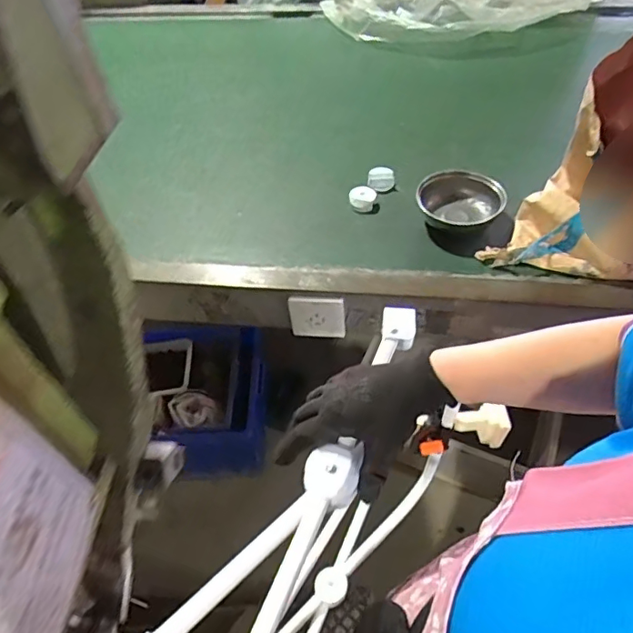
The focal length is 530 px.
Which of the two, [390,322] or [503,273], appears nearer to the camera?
[390,322]

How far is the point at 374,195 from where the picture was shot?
3.124 ft

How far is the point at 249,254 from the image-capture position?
88.9cm

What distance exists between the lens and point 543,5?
1336mm

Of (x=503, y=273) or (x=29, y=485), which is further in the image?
(x=503, y=273)

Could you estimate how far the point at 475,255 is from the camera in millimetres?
849

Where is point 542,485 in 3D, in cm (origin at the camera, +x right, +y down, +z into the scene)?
(11.0, 8.2, 25.7)

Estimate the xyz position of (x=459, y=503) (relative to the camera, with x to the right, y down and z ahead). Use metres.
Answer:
(0.408, 0.532, 1.501)

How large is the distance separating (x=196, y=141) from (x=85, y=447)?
1082 millimetres

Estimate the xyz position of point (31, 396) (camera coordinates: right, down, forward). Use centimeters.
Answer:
(-10.1, 2.8, 18.7)

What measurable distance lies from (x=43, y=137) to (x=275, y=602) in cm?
40.9

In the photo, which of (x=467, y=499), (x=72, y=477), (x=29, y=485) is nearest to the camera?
(x=29, y=485)

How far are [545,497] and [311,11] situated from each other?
1660 mm

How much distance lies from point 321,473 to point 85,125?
35.7 centimetres

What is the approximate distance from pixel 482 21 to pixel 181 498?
4.987 ft

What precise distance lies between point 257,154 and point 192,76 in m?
0.29

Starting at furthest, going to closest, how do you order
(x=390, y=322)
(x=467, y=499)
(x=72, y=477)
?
(x=467, y=499) → (x=390, y=322) → (x=72, y=477)

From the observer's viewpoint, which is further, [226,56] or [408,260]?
[226,56]

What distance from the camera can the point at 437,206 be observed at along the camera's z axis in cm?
97.5

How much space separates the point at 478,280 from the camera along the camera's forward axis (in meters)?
0.82

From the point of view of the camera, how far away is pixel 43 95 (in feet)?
0.54

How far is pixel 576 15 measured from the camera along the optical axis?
4.358 ft

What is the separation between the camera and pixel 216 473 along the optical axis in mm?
1564
